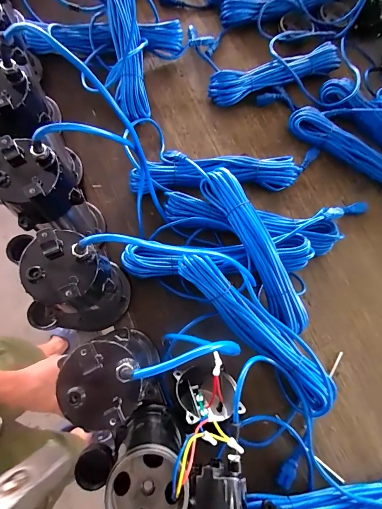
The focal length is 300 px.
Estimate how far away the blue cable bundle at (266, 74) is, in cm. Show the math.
Edge pixels: (208, 94), (337, 51)
Physical size: about 32.4 cm
Apparent size = sqrt((337 - 208)^2 + (94 - 51)^2) = 136 px
Depth = focal length * physical size / apparent size = 300 * 32.4 / 136 = 71.5 cm
